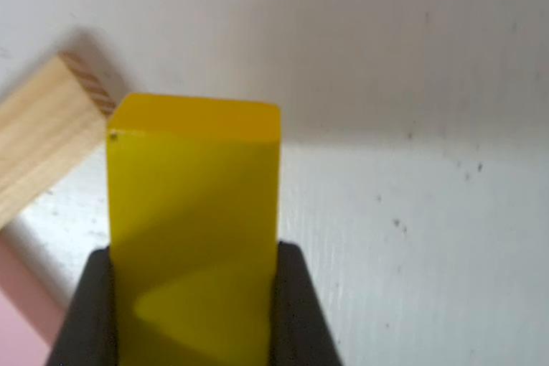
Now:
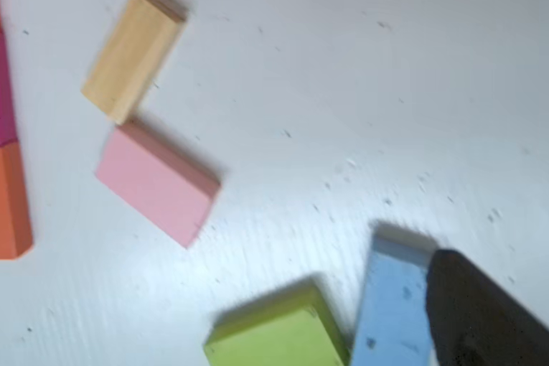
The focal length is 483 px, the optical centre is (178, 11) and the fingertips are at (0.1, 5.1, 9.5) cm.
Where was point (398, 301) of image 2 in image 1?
out of view
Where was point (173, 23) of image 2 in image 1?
[103, 119]
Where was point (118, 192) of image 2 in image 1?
out of view
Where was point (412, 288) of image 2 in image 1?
out of view
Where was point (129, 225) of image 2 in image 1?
out of view
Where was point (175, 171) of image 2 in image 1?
[40, 333]
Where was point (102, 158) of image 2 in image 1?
out of view
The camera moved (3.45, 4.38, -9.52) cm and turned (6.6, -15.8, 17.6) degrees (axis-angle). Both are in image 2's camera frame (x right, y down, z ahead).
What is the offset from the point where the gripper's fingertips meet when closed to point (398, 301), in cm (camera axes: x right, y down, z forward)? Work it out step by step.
Same point in image 1: out of view, so can't triangulate
Depth ~ 20.2 cm
Right of the camera ~ 9.2 cm
Down from the camera ~ 11.4 cm
Offset = (right, down, depth) - fingertips = (9.2, 11.4, 20.2) - (0.1, 5.1, 9.5) = (9.1, 6.3, 10.7) cm
If I closed now, would that point be between the fingertips? no
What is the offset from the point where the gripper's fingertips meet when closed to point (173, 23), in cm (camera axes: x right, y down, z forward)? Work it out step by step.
Same point in image 1: (103, 119)
Lens distortion: small
Corrected for the turn = (103, 119) rotated by (-6.6, 15.8, -17.6) degrees = (281, 177)
Parallax in y = 177 - 23 = 154 px
Pixels from centre = 177 - 11 = 166 px
Depth = (focal length * move down - pixels from centre * move ahead) / parallax = (483 * 4.38 - 166 * (-9.52)) / 154 = (2115.54 - (-1580.32)) / 154 = 3695.86 / 154 = 24.0 cm
Right of the camera = (x - centre x) * depth / focal length = (173 - 178) * 24.0 / 483 = -0.2 cm
Down from the camera = (y - centre y) * depth / focal length = (23 - 11) * 24.0 / 483 = 0.6 cm
Offset = (right, down, depth) - fingertips = (-0.2, 0.6, 24.0) - (0.1, 5.1, 9.5) = (-0.3, -4.5, 14.5) cm
If I closed now, would that point be between the fingertips? no
